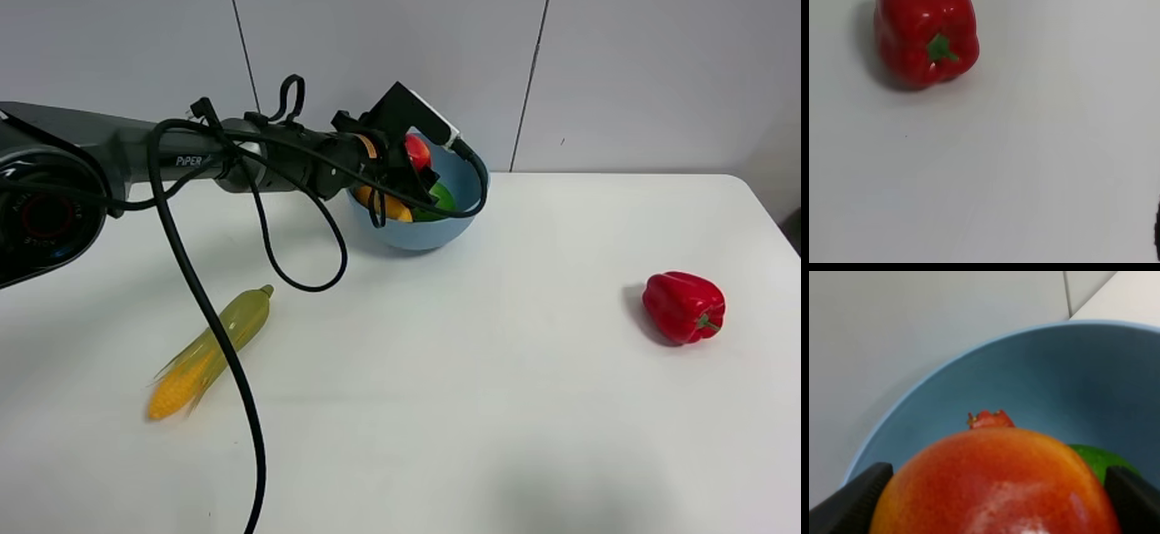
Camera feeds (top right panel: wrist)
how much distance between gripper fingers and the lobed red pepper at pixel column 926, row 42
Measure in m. 0.302 m
